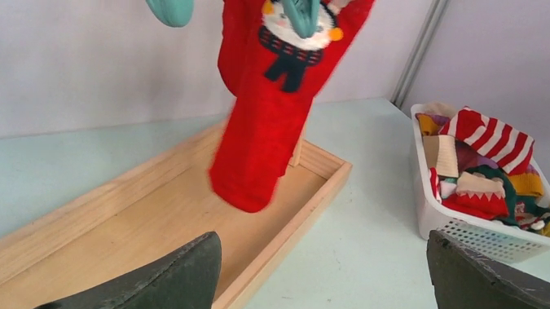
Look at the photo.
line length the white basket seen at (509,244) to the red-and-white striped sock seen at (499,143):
0.18 metres
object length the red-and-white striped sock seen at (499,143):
0.16 metres
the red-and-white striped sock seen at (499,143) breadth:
0.07 metres
